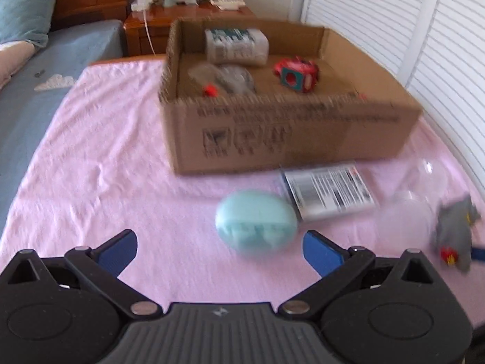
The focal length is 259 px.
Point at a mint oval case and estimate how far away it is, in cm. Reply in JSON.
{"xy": [256, 221], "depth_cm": 17.4}
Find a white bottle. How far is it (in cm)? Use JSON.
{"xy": [237, 44], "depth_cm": 31.2}
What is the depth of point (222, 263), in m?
0.173
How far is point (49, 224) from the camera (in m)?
0.181
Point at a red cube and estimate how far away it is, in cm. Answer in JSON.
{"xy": [296, 74], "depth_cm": 27.9}
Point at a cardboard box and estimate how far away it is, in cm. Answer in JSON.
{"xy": [292, 136], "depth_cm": 20.3}
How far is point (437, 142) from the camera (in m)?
0.283
